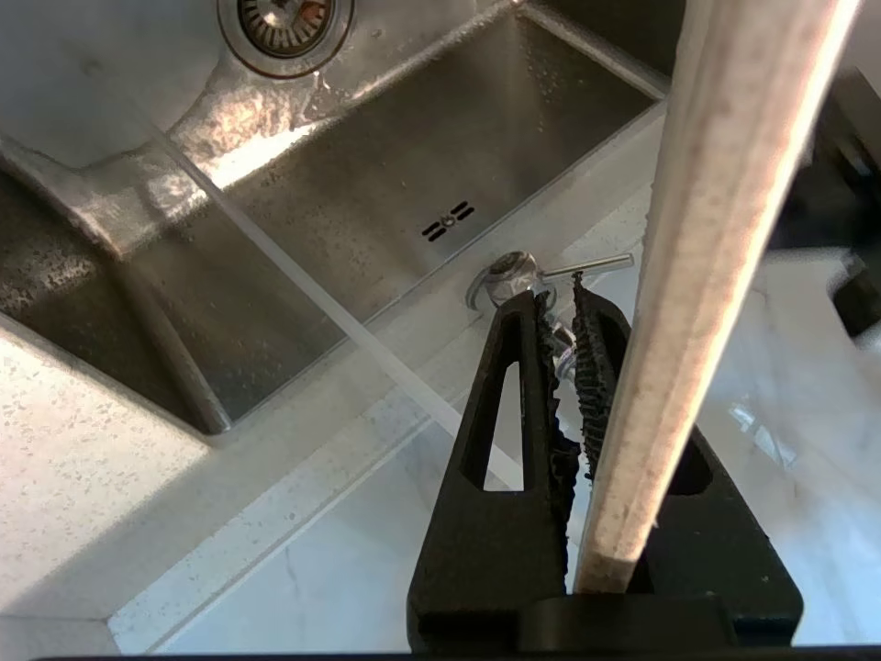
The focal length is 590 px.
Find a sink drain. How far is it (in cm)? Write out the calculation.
Pixel: (284, 33)
Opposite edges: (226, 39), (343, 39)
Span in the image = 343 − 226 = 117 px
Real span ≈ 9.9 cm
Distance = focal length × real span ÷ span in the image = 590 × 9.9 ÷ 117 = 49.9 cm
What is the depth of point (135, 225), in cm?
49.0
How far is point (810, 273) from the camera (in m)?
0.590
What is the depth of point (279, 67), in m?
0.494
